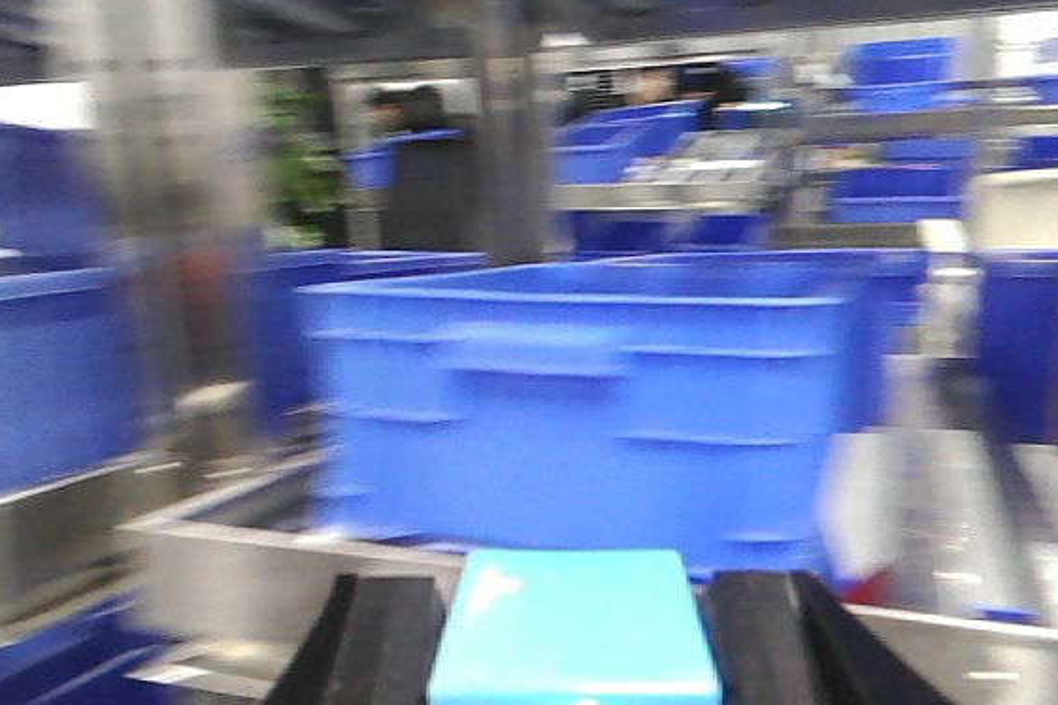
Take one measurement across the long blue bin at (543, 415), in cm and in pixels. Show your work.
Physical span ≈ 32.0 cm
Edge pixels: (330, 411), (839, 422)
Span in pixels = sqrt((839 - 330)^2 + (422 - 411)^2) = 509 px
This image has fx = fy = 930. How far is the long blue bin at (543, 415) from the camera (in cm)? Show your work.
Depth = focal length * physical span / span in pixels = 930 * 32.0 / 509 = 58.5 cm
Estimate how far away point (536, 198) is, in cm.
108.9
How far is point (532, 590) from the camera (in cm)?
10.9
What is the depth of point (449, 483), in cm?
58.6
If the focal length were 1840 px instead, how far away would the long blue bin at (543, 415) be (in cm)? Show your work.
Depth = focal length * physical span / span in pixels = 1840 * 32.0 / 509 = 115.7 cm
